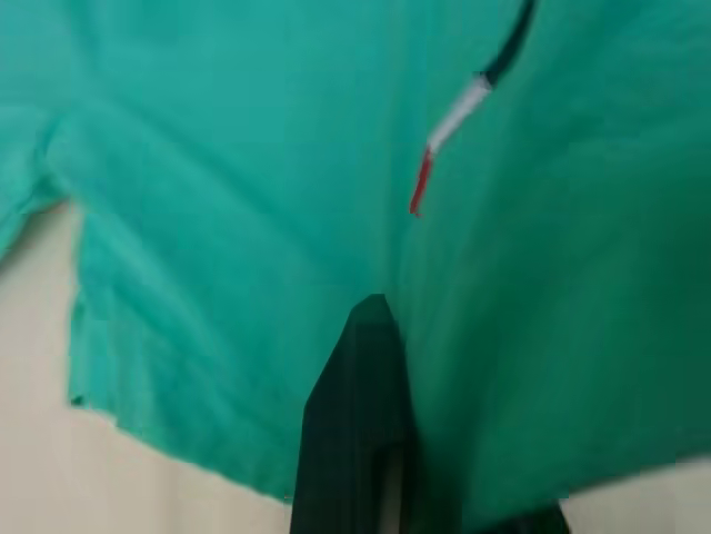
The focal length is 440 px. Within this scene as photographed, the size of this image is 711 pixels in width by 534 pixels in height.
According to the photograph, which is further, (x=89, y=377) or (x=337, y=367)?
(x=89, y=377)

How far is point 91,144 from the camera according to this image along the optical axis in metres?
0.17

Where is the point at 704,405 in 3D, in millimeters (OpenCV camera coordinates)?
(79, 31, 97)

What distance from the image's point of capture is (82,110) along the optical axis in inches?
7.06

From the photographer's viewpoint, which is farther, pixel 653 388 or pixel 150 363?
pixel 150 363

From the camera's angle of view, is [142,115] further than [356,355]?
Yes

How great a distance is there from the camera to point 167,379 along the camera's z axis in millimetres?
143

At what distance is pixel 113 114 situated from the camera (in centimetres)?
17.6

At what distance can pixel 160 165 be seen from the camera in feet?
0.54

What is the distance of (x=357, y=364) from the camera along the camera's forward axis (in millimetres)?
69

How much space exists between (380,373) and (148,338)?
111 millimetres

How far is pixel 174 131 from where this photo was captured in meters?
0.16

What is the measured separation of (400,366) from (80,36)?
19.6cm

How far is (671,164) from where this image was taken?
0.12 metres

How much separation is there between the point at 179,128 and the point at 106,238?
0.164 ft

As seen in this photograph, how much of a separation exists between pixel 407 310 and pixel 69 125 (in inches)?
6.86

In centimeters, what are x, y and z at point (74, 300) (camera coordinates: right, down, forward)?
(-11.2, 1.3, 17.3)
